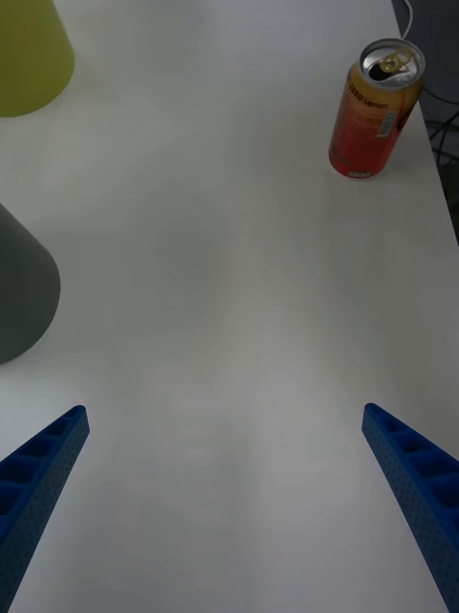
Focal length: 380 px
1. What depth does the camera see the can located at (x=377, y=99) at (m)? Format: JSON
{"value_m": 0.298}
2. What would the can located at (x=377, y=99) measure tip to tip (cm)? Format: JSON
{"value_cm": 12.7}
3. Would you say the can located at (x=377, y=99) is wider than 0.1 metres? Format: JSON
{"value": false}
